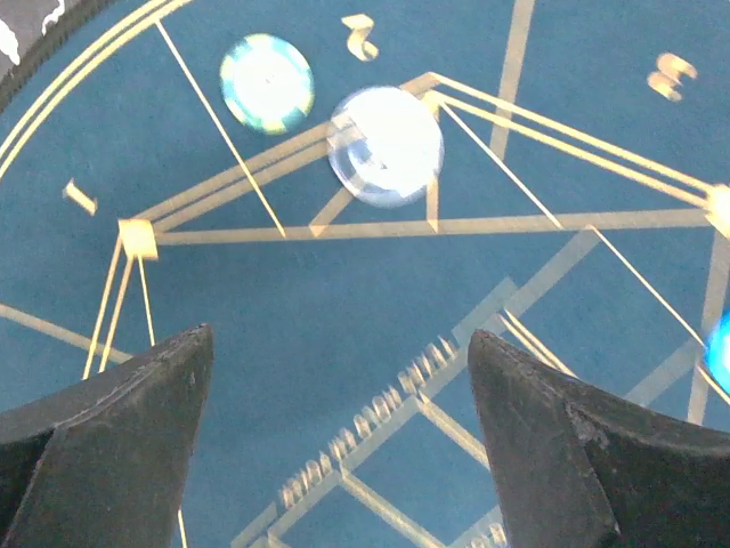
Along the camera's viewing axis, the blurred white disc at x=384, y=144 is 22.5 cm out.
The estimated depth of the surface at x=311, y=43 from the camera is 21.5 cm.
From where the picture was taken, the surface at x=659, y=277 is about 25.1 cm away.
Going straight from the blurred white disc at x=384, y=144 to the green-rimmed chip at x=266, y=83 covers 5.9 cm.
